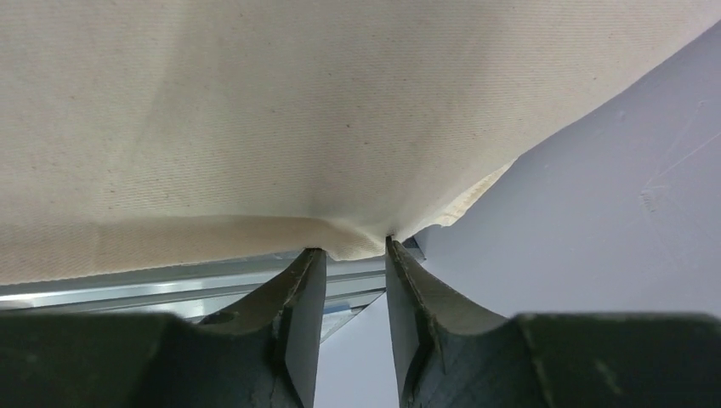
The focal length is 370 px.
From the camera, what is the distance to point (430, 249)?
26.6cm

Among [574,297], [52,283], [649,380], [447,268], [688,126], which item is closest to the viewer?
[649,380]

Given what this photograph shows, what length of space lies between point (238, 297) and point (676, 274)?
0.21 metres

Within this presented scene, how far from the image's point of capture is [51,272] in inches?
4.34

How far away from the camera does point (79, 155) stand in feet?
0.30

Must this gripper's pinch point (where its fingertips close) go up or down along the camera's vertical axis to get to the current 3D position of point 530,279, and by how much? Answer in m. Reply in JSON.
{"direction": "down", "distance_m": 0.027}

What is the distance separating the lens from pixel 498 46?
11.6 centimetres

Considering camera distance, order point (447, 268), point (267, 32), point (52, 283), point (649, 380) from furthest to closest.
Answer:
point (447, 268) > point (52, 283) > point (267, 32) > point (649, 380)

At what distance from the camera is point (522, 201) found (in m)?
0.22

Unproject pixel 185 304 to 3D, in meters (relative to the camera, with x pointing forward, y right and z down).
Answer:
(0.168, -0.079, 0.046)

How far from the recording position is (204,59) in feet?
0.28

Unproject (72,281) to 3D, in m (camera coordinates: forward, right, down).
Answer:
(0.127, -0.100, 0.027)

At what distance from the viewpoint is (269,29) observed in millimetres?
88

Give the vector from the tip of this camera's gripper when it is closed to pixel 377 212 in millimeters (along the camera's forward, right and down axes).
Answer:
(4, 9, -14)

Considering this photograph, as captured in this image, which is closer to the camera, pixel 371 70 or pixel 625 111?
pixel 371 70

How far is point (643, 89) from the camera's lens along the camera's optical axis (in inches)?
7.06

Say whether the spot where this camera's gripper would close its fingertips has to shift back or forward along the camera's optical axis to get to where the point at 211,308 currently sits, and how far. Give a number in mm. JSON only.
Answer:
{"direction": "forward", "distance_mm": 31}

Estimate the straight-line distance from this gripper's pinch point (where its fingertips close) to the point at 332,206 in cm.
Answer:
2.0

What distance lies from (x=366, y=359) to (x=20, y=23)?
30.2 centimetres

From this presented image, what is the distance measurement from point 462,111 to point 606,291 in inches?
5.24

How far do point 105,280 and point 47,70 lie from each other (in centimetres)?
8.5

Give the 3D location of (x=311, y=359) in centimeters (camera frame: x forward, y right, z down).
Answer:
(10.2, -1.3, 4.3)

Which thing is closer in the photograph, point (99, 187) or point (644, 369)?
point (644, 369)

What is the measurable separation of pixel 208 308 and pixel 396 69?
0.471ft

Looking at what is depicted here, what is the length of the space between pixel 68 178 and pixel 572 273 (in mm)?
223

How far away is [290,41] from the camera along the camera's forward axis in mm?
92

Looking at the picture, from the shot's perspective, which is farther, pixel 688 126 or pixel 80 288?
pixel 688 126
